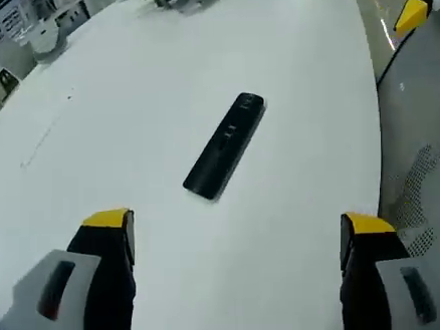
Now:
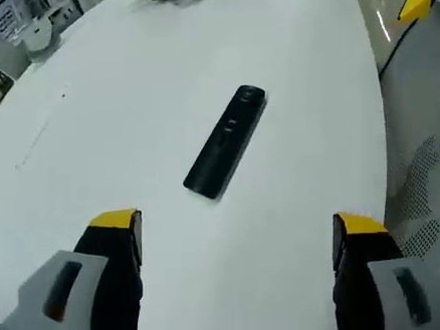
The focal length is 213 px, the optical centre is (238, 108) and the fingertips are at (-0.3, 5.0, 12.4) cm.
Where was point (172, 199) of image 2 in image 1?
[172, 199]
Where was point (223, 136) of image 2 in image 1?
[223, 141]
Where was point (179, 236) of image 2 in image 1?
[177, 235]
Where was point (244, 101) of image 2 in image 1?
[244, 108]
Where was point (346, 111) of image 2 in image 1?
[342, 119]
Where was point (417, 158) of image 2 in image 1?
[415, 166]
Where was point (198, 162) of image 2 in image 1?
[198, 165]
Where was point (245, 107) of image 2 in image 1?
[245, 114]
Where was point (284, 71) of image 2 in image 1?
[285, 78]
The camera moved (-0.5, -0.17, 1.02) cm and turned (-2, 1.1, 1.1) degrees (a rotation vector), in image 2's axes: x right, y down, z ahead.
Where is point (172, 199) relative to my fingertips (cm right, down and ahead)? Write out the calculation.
In image 1: (172, 199)
Lens distortion: too large to triangulate
Depth ~ 21.0 cm
Right of the camera ~ -7.3 cm
Down from the camera ~ 9.9 cm
From the fingertips = (right, down, depth) - fingertips = (-7.3, 9.9, 21.0) - (-0.3, 5.0, 12.4) = (-7.0, 4.9, 8.6) cm
Between the fingers? no
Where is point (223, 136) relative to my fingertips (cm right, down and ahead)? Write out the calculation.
In image 1: (223, 141)
Lens distortion: small
With the camera's turn undone = (223, 141) rotated by (2, -1.1, -1.1) degrees = (220, 134)
Shift in x = 220 - 223 = -3 px, too small to triangulate
Depth ~ 23.6 cm
Right of the camera = (x - centre x) * depth / focal length = (223 - 238) * 23.6 / 213 = -1.7 cm
Down from the camera = (y - centre y) * depth / focal length = (136 - 108) * 23.6 / 213 = 3.1 cm
From the fingertips = (right, down, depth) - fingertips = (-1.7, 3.1, 23.6) - (-0.3, 5.0, 12.4) = (-1.4, -1.9, 11.2) cm
Between the fingers? no
